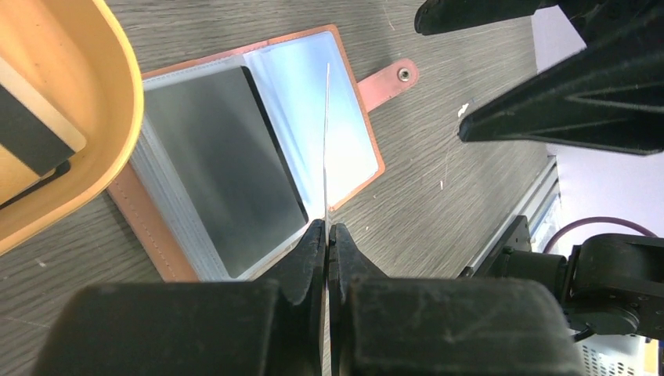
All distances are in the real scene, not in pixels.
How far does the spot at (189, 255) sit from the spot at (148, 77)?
About 0.08 m.

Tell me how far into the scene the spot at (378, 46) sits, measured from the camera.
About 0.25 m.

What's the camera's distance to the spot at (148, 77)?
About 0.14 m.

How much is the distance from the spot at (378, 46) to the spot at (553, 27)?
About 0.41 m.

